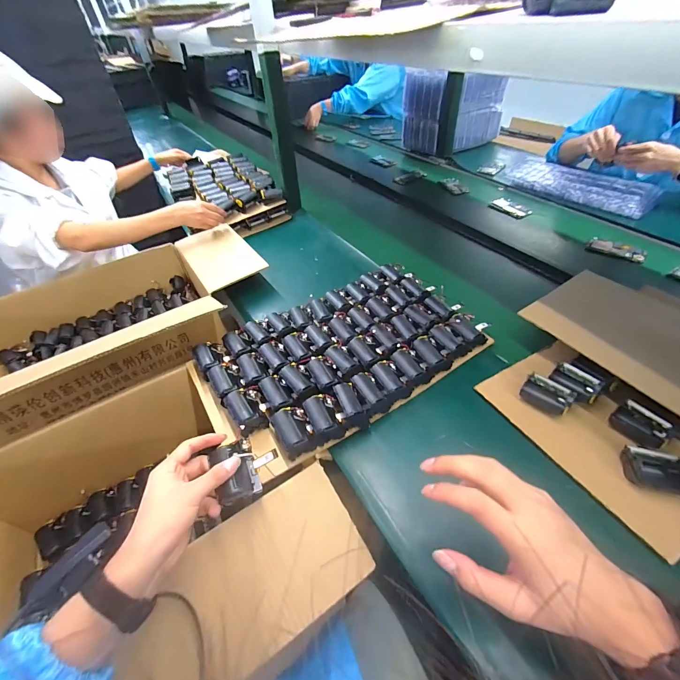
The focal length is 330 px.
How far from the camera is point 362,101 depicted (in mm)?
1772

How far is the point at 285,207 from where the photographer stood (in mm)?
1044

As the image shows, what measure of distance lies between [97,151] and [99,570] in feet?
4.51

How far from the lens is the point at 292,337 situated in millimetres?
626

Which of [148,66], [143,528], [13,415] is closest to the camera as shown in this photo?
[143,528]

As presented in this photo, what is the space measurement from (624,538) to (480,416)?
8.36 inches

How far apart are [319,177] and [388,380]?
107.0cm

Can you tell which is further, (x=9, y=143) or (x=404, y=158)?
(x=404, y=158)

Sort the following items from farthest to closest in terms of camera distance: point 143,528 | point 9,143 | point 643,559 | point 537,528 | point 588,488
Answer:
point 9,143 → point 588,488 → point 643,559 → point 143,528 → point 537,528

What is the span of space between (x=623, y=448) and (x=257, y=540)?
1.694ft

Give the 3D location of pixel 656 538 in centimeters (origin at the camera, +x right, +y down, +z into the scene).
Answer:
(37.6, 23.6, 39.3)

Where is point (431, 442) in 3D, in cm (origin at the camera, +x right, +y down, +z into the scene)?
(14.7, 16.5, 53.2)

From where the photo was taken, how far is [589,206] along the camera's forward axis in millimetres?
1008

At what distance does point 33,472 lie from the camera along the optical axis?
61.8cm

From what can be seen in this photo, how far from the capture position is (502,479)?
0.891 ft

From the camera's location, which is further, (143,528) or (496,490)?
(143,528)

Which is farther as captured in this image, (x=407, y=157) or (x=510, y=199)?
(x=407, y=157)

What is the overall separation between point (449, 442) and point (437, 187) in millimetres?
1019

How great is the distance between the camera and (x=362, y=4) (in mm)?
868

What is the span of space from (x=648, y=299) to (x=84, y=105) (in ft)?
5.44

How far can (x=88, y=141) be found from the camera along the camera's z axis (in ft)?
3.71

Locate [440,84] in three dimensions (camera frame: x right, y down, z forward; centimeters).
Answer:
(36.4, -92.3, 119.8)

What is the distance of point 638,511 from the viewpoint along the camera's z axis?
1.351 feet
